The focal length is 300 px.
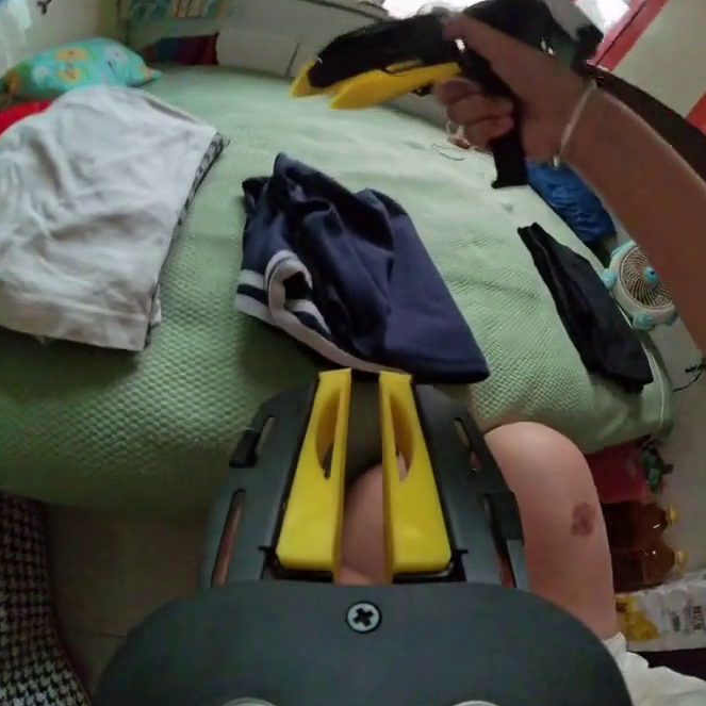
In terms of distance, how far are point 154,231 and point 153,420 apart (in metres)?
0.175

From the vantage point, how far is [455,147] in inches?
41.89

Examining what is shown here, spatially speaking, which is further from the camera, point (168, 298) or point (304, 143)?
point (304, 143)

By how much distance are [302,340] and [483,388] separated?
8.37 inches

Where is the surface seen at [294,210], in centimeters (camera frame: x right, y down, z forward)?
(-6.5, -15.7, 30.9)

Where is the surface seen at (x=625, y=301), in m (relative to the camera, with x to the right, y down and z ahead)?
(0.841, -0.190, 0.693)

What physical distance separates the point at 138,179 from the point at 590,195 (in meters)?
1.557

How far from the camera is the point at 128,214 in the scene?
22.6 centimetres

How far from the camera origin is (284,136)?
0.531 m

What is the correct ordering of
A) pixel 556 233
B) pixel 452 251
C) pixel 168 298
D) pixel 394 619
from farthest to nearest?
pixel 556 233 → pixel 452 251 → pixel 168 298 → pixel 394 619

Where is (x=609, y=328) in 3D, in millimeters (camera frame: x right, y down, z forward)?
(518, -67, 473)

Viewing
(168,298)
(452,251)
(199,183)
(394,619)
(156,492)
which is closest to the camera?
(394,619)

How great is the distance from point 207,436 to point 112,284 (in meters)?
0.152

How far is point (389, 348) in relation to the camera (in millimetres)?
274

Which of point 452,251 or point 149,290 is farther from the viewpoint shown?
point 452,251

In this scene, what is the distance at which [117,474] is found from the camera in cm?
19.2

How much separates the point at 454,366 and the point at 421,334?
47 mm

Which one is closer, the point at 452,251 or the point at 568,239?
the point at 452,251

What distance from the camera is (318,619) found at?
41mm

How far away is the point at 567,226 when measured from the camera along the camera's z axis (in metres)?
1.030

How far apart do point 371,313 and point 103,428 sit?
0.834ft

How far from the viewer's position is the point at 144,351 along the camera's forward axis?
231mm

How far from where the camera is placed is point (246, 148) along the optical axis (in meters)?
0.450
